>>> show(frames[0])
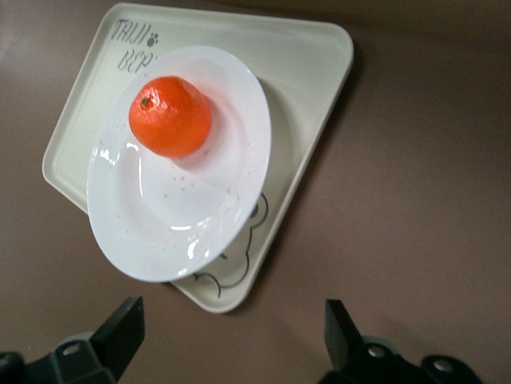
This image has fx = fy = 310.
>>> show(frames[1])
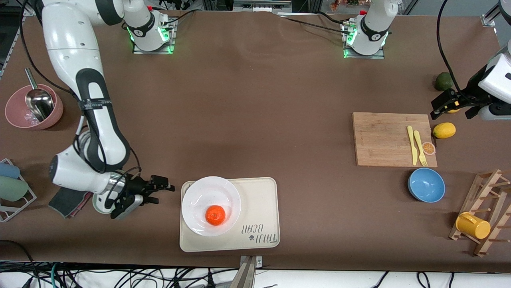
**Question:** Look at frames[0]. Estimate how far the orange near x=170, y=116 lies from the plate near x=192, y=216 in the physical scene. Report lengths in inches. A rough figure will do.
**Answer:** 4

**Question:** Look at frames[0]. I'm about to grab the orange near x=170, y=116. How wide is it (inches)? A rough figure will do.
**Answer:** 3

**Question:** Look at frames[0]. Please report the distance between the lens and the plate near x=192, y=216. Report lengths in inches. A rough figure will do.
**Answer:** 11

